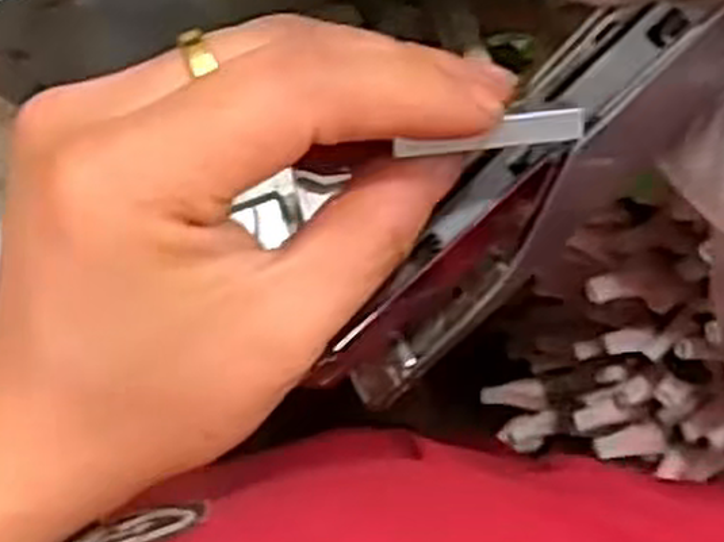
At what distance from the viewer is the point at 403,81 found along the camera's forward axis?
0.591 feet

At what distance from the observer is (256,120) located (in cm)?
16.9

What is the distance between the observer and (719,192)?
22.2 centimetres

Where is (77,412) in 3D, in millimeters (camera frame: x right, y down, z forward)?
(-54, 27, 188)

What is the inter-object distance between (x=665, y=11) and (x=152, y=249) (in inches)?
4.21

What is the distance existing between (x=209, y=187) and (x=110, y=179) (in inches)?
0.66

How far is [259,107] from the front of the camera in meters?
0.17

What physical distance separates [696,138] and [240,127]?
0.334 feet

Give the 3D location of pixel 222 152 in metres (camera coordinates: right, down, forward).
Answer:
(-0.024, -0.020, 0.168)

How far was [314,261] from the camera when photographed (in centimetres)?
19.6

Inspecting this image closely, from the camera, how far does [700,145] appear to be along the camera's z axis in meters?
0.22

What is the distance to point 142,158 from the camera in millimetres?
165

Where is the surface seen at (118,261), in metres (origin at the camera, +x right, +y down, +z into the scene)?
(-0.042, -0.002, 0.169)

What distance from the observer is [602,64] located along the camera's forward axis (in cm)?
20.9

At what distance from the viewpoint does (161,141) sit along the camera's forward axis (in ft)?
0.54
